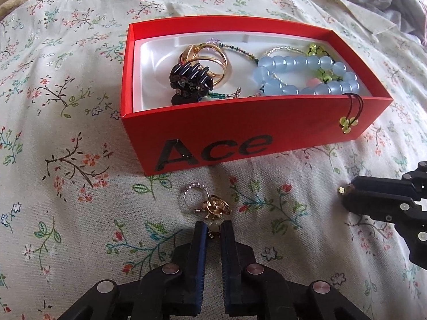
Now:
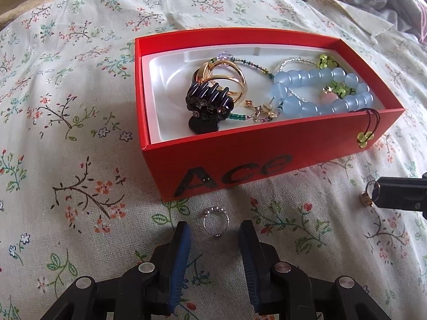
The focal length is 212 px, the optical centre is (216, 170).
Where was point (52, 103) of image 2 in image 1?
[51, 84]
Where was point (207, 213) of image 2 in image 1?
[189, 188]
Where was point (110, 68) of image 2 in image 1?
[108, 53]
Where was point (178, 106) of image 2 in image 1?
[164, 85]
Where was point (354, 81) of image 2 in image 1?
[341, 69]
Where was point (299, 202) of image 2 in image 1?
[278, 182]
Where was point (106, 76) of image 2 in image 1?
[103, 60]
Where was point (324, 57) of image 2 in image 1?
[313, 46]
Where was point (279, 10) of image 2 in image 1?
[279, 4]
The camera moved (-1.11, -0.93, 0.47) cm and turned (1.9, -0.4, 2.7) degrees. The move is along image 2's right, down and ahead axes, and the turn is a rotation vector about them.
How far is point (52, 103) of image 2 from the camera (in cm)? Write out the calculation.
In image 1: (51, 84)
Lens distortion: too large to triangulate
Estimated depth ≈ 14.1 cm
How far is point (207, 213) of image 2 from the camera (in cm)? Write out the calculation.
In image 1: (189, 188)
Lens distortion: small
Without the rotation = (189, 188) rotated by (-1.9, 0.4, -2.7) degrees = (191, 196)
Disparity in y = 196 - 213 = -17 px
Pixels from centre = 196 - 170 = 26 px
Depth = (focal length · move down - pixels from centre · move ahead) / disparity = (212 · (-0.93) - 26 · 0.47) / (-17) = (-197.16 - 12.22) / (-17) = -209.38 / (-17) = 12.3 cm
